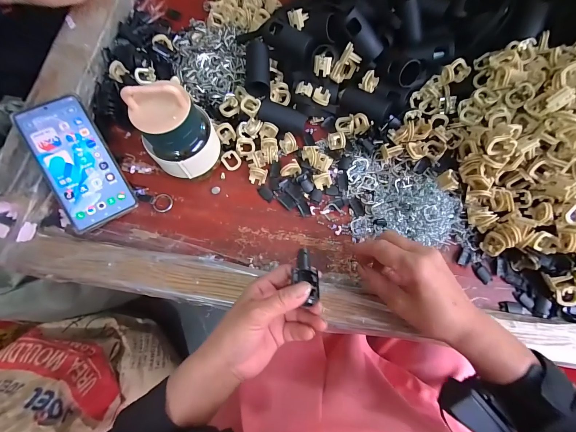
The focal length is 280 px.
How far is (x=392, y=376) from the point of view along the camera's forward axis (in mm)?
405

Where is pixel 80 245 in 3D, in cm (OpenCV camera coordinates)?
(-23.9, 3.4, 32.6)

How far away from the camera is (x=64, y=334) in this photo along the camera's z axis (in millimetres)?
688

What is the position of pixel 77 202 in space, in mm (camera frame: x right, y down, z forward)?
(-250, -16, 336)

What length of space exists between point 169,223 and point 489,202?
0.387 metres

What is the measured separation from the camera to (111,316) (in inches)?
29.88

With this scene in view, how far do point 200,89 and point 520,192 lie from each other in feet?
1.357

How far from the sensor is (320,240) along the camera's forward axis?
34.7 cm

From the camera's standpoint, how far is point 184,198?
0.364 meters

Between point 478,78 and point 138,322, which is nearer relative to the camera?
point 478,78

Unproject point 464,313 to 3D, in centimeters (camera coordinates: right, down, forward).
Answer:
(14.6, 8.1, 23.5)

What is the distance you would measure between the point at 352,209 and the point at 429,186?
0.095 m

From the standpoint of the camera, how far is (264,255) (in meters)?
0.343

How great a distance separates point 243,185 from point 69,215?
205mm

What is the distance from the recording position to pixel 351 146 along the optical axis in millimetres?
370

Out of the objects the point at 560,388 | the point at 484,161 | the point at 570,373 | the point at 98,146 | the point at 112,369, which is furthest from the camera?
the point at 112,369

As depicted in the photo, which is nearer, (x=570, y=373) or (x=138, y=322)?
(x=570, y=373)

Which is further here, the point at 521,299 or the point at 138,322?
the point at 138,322

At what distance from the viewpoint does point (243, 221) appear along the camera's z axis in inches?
14.01

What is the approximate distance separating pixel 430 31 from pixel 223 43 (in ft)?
0.932

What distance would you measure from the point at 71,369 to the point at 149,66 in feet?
2.087

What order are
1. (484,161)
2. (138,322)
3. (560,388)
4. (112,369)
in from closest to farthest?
(560,388), (484,161), (112,369), (138,322)

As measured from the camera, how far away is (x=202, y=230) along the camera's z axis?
13.84 inches
